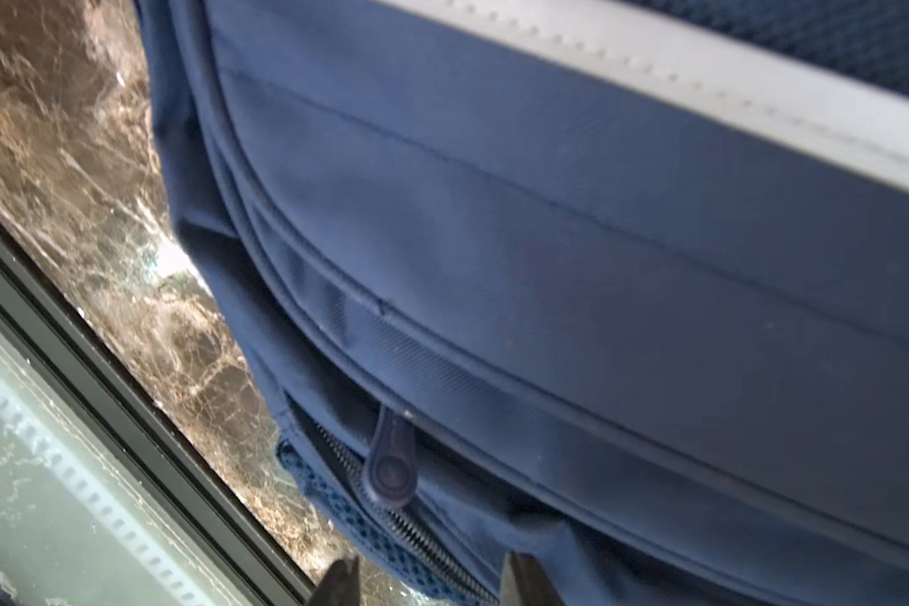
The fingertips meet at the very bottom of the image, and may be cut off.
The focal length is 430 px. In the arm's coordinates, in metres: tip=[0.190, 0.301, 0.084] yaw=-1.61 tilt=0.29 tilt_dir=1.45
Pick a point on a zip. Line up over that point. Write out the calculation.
Zip: pixel (424, 540)
Going straight down, the gripper lands at: (492, 390)
Gap right in the picture ≈ -0.011 m
Gap up in the picture ≈ -0.024 m
Picture right, in the arm's axes = (cos(yaw), sin(yaw)) = (cos(-1.61), sin(-1.61)) = (-0.039, -0.999)
Picture up, in the arm's axes = (-sin(yaw), cos(yaw)) = (0.999, -0.039)
Move = gap right × picture right + gap up × picture up = -0.011 × (-0.039, -0.999) + (-0.024) × (0.999, -0.039) = (-0.024, 0.012) m
Goal = tip + move = (0.190, 0.301) + (-0.024, 0.012) = (0.166, 0.313) m
Length of the move = √((-0.024)² + 0.012²) = 0.027 m
Lined up before the move (within 0.02 m)? 0.027 ≥ 0.02, so no
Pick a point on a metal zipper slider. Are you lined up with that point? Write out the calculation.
Metal zipper slider: pixel (389, 474)
Going straight down, the gripper lands at: (492, 390)
Gap right in the picture ≈ -0.016 m
Gap up in the picture ≈ 0.010 m (measured in the arm's xy plane; from this camera angle, the point appears below the landing spot)
Picture right, in the arm's axes = (cos(yaw), sin(yaw)) = (cos(-1.61), sin(-1.61)) = (-0.039, -0.999)
Picture up, in the arm's axes = (-sin(yaw), cos(yaw)) = (0.999, -0.039)
Move = gap right × picture right + gap up × picture up = -0.016 × (-0.039, -0.999) + 0.010 × (0.999, -0.039) = (0.011, 0.016) m
Goal = tip + move = (0.190, 0.301) + (0.011, 0.016) = (0.201, 0.317) m
Length of the move = √(0.011² + 0.016²) = 0.019 m
Lined up (within 0.02 m)? 0.019 < 0.02, so yes
